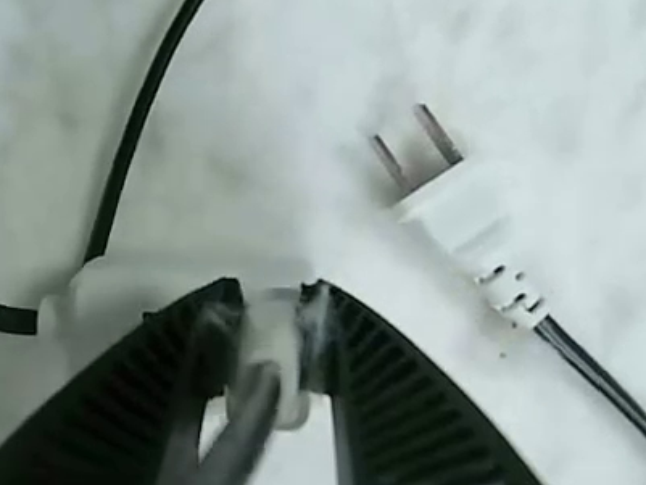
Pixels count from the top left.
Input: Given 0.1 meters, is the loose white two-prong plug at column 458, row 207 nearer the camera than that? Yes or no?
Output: no
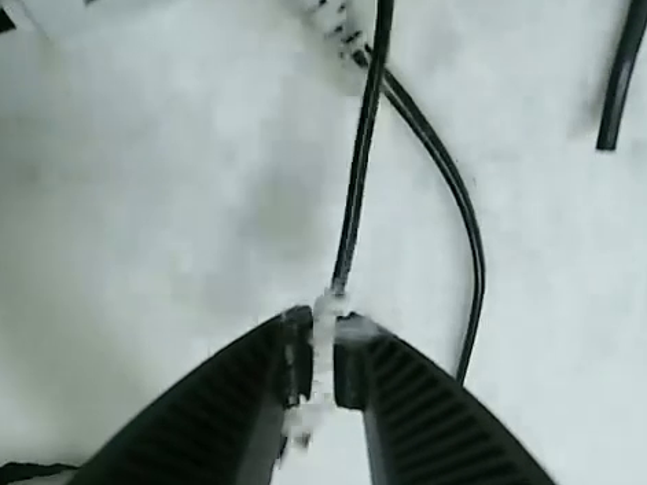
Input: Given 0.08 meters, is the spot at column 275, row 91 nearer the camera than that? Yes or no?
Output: no
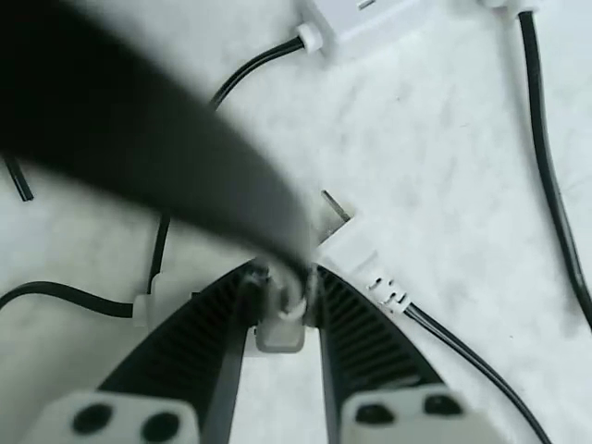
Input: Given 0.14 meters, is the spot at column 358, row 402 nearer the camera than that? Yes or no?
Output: yes
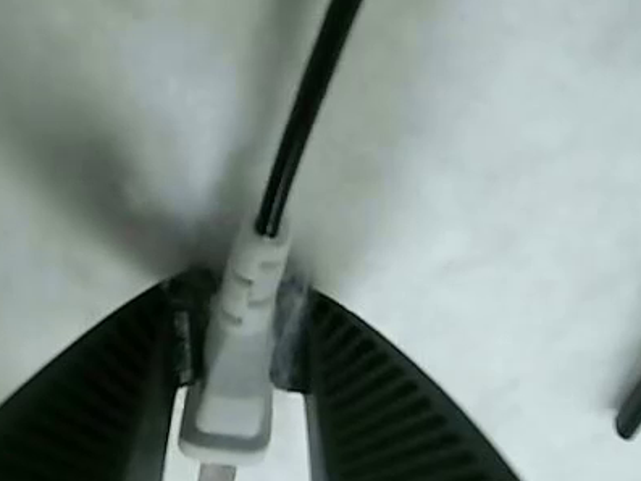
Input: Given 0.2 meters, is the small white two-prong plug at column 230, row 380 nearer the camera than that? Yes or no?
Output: yes
